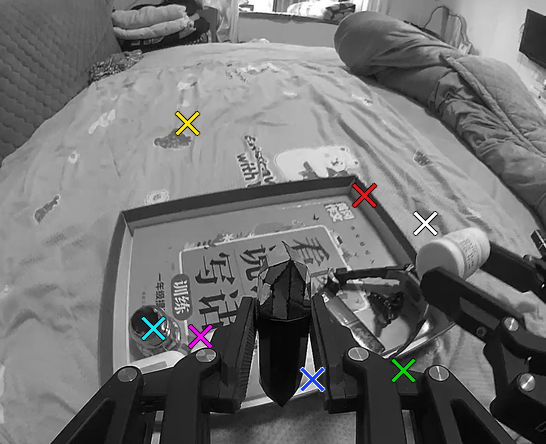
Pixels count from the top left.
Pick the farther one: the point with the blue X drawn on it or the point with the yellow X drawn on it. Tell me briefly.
the point with the yellow X drawn on it
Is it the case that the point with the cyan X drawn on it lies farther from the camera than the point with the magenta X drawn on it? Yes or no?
No.
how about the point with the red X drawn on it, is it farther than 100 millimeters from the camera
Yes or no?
Yes.
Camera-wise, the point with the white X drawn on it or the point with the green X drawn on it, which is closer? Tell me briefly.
The point with the green X drawn on it is closer to the camera.
